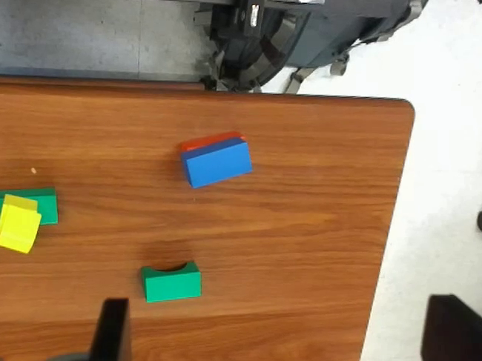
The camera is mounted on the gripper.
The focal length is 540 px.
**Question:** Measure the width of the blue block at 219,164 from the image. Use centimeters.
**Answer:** around 3.7 cm

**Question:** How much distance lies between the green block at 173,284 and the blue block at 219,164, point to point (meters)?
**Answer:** around 0.140 m

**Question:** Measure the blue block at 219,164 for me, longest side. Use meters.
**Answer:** around 0.067 m

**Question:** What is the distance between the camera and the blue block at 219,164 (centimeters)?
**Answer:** around 54.6 cm

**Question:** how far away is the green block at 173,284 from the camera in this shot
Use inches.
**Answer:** around 23.4 in

